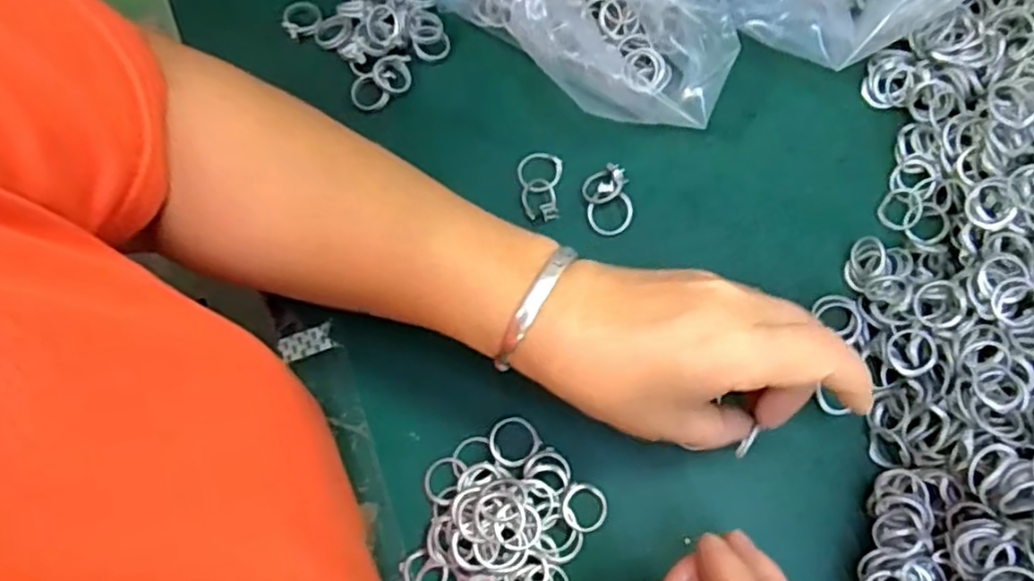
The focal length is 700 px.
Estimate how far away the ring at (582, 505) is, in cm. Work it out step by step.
Opposite edges: (585, 483), (585, 534)
Actual size ≈ 2.3 cm
Apparent size = 534 - 483 = 51 px
Distance from the camera = focal length · actual size / apparent size = 700 · 2.3 / 51 = 31.6 cm
